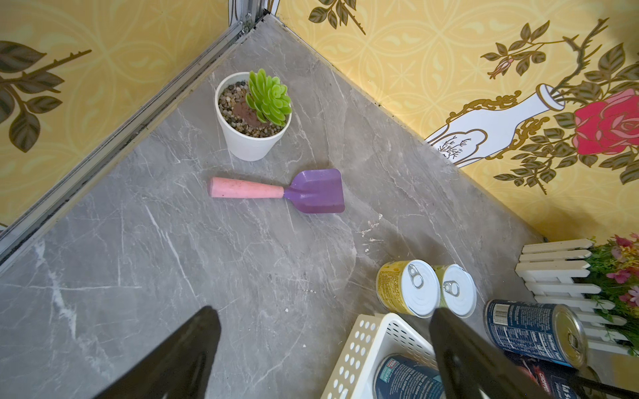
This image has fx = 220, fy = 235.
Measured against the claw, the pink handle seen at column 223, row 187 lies left.
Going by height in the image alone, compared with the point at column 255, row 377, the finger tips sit higher.
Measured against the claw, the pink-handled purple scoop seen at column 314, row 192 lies left.
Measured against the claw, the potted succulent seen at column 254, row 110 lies left.
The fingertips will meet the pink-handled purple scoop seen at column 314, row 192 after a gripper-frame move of 1.1 cm left, 7.3 cm down and 26.1 cm forward.
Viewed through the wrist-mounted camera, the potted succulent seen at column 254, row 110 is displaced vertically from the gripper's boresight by 4.9 cm up.
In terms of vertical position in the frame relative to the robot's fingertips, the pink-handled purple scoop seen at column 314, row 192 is further up.
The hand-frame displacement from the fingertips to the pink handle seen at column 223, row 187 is 12.7 cm left, 3.7 cm down and 20.0 cm forward.
